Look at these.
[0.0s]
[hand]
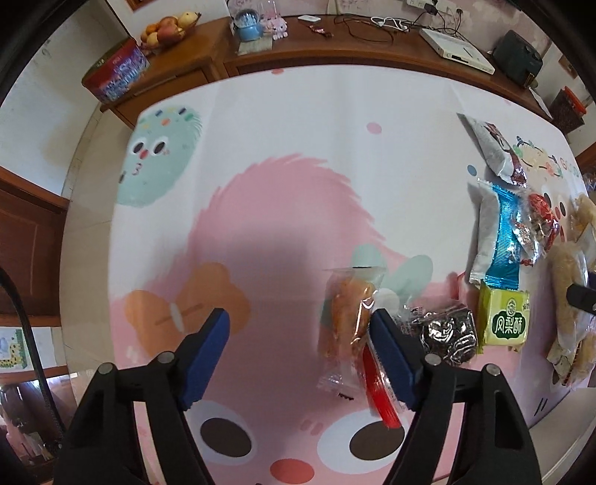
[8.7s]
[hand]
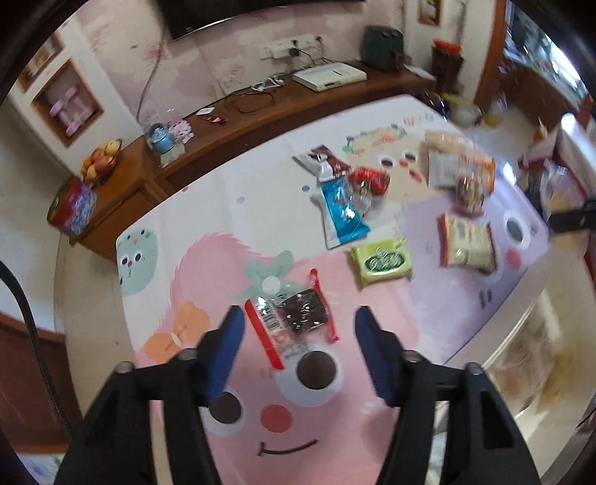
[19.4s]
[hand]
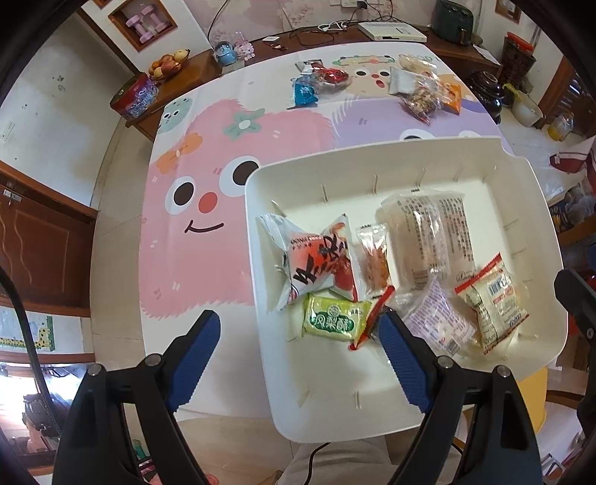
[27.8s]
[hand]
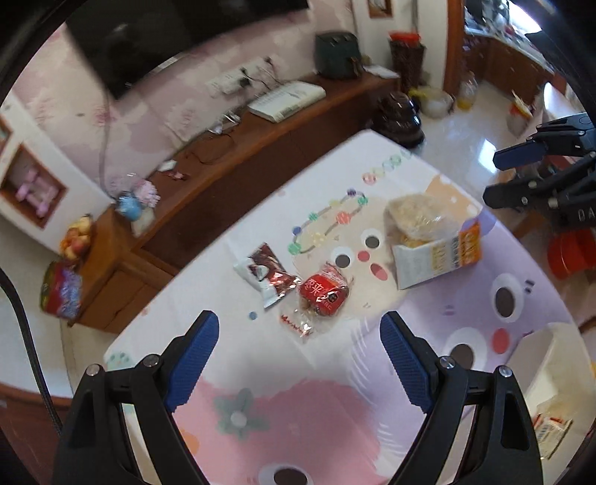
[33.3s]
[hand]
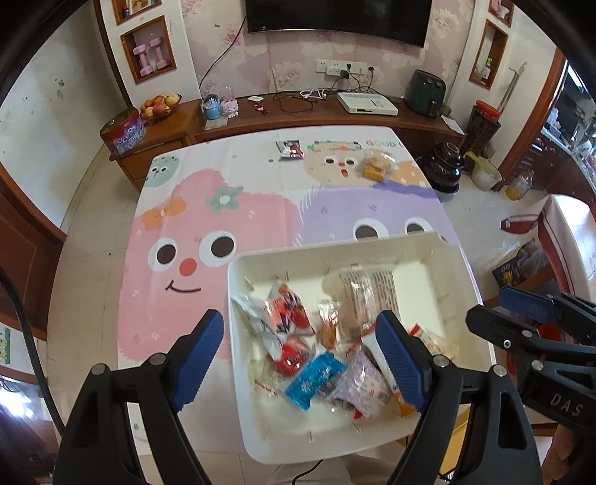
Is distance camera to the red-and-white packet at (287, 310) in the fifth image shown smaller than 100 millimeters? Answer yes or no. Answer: No.
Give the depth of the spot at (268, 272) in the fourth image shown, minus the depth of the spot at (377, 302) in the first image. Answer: 137 millimeters.
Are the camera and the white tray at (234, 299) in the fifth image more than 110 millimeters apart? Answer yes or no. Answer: Yes.
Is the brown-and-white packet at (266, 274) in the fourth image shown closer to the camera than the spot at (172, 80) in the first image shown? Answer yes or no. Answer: Yes.
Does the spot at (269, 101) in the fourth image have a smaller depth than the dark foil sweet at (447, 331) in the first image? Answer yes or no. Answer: No.
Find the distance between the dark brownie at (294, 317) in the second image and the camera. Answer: 220 millimeters.
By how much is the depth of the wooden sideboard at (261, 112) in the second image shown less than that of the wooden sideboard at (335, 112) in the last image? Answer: 213 millimeters.
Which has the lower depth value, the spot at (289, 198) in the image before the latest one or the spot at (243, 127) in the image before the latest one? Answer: The spot at (289, 198) in the image before the latest one.
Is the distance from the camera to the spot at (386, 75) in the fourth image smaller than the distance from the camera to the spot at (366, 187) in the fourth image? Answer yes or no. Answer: No.
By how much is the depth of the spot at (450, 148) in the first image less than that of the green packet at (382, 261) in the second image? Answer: 83 millimeters.
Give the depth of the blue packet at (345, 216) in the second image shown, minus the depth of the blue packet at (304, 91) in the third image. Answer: -50 millimeters.
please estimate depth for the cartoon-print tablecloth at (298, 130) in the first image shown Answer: 155 millimeters.
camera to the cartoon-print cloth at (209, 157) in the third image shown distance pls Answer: 332 millimeters.
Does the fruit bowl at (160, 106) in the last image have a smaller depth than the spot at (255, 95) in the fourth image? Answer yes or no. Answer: Yes.
